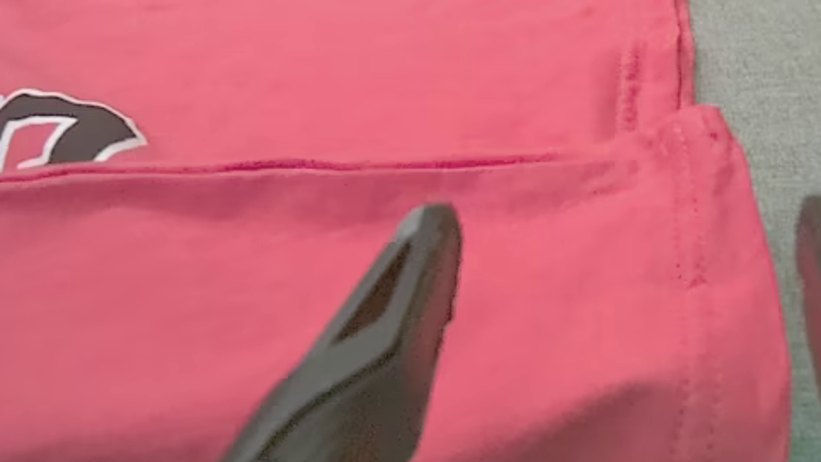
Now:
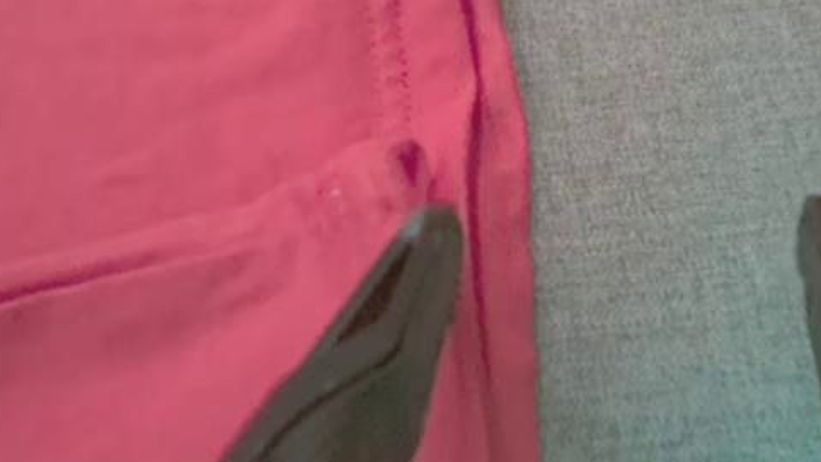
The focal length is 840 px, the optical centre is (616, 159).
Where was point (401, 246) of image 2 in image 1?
on the gripper
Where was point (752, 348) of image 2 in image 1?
out of view
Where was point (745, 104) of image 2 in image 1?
out of view
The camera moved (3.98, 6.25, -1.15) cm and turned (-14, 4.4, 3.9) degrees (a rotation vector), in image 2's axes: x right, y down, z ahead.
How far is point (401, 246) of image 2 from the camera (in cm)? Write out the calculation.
Match in image 1: it moves with the camera, so can't triangulate
Estimated depth: about 9.5 cm
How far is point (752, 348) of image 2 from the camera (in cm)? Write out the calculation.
Match in image 1: out of view, so can't triangulate
Estimated depth: about 12.0 cm
